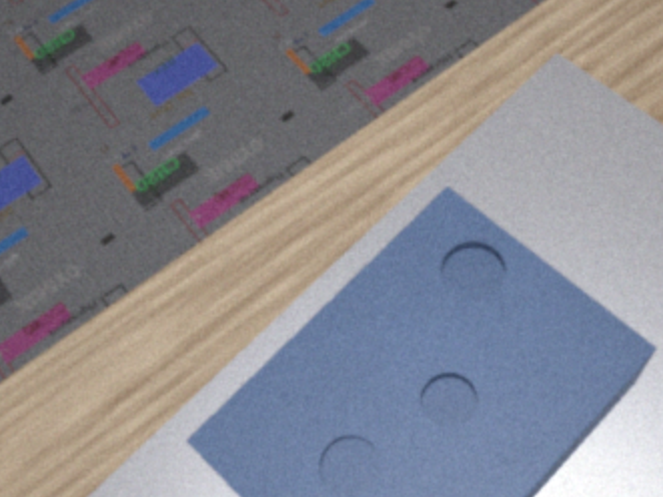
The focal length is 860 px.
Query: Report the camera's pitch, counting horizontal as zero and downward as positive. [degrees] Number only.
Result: 63
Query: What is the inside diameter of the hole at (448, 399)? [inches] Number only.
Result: 1
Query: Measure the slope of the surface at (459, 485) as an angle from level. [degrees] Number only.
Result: 0
